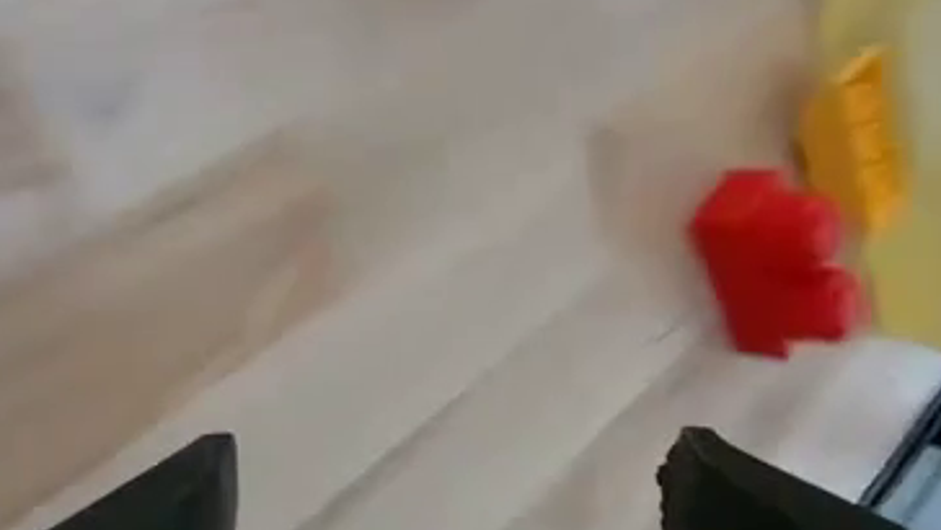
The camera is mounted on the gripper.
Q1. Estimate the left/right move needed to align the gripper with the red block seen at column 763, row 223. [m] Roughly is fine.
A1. Right: 0.12m

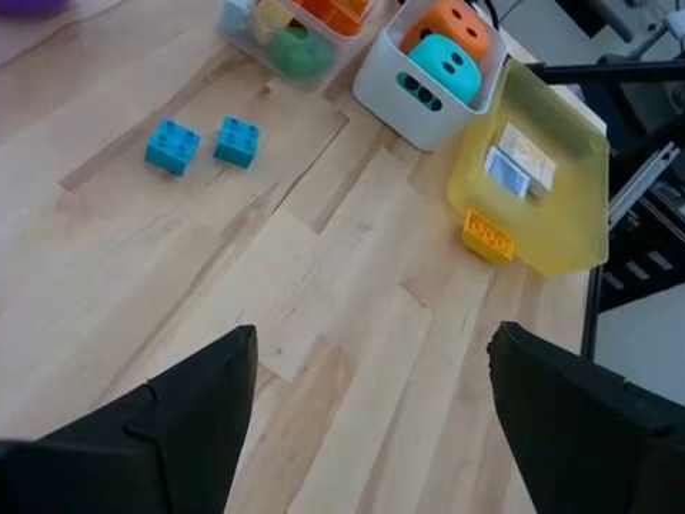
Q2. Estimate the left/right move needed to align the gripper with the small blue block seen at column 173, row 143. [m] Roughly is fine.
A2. Left: 0.13m

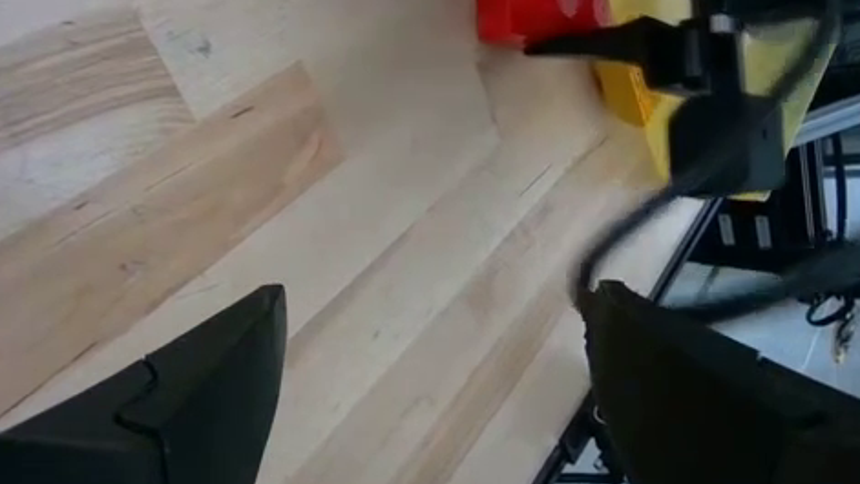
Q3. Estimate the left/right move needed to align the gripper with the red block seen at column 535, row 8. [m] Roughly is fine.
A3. Right: 0.06m

